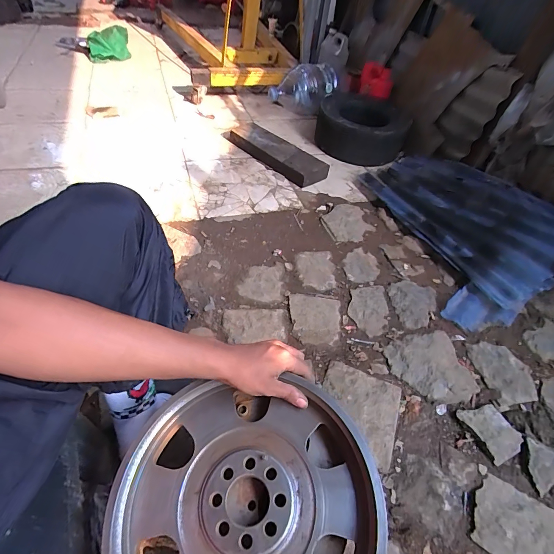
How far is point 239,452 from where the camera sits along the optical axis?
0.42 metres

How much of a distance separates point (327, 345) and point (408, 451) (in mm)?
292

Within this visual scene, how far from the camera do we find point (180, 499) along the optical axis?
39.2 centimetres

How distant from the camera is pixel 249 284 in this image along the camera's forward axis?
0.96 m

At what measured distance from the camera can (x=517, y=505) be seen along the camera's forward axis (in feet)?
2.08

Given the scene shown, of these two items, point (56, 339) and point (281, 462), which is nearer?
point (56, 339)

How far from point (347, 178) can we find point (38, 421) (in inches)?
54.80

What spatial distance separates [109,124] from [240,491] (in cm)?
164.0

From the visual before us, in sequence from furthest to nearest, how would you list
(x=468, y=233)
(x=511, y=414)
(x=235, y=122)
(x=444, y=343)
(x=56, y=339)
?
1. (x=235, y=122)
2. (x=468, y=233)
3. (x=444, y=343)
4. (x=511, y=414)
5. (x=56, y=339)

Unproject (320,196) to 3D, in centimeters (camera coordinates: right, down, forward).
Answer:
(18.2, -33.7, 134.6)

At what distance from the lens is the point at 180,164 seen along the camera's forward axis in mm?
1372

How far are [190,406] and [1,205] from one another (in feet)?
3.69

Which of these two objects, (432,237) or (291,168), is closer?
(432,237)

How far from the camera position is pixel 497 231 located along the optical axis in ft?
3.47

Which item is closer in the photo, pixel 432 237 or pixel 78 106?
pixel 432 237

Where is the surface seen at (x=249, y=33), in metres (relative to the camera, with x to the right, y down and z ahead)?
(-0.163, -1.453, 1.909)

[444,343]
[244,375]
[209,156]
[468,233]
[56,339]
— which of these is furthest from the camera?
[209,156]

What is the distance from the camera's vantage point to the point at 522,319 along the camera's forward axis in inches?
36.31

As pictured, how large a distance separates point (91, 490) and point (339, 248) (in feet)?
3.00

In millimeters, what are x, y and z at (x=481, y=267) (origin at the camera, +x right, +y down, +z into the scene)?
(639, -28, 1002)

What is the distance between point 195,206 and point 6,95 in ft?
3.72

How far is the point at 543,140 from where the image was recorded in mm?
1032

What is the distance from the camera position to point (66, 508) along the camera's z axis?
385 mm
